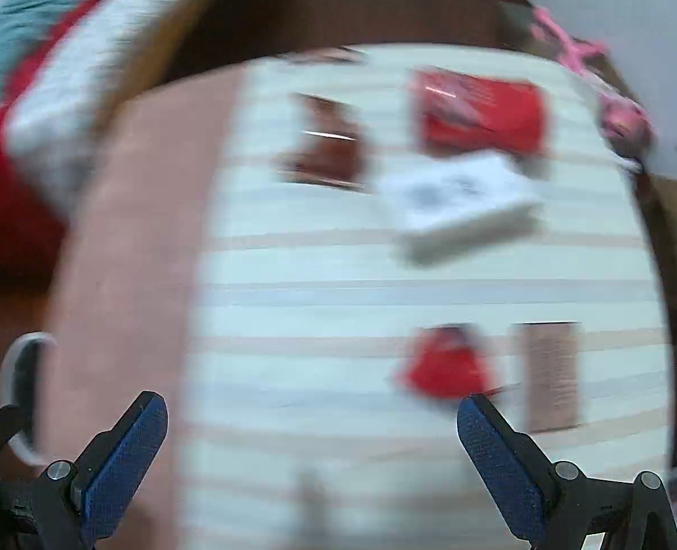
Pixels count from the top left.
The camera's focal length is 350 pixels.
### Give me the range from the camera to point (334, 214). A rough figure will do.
It's 10 inches away.

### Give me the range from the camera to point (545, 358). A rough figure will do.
It's 8 inches away.

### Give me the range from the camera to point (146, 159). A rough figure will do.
It's 13 inches away.

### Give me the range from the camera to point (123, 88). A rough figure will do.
It's 18 inches away.

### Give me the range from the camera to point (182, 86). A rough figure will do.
It's 14 inches away.

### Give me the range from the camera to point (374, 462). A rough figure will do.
It's 8 inches away.

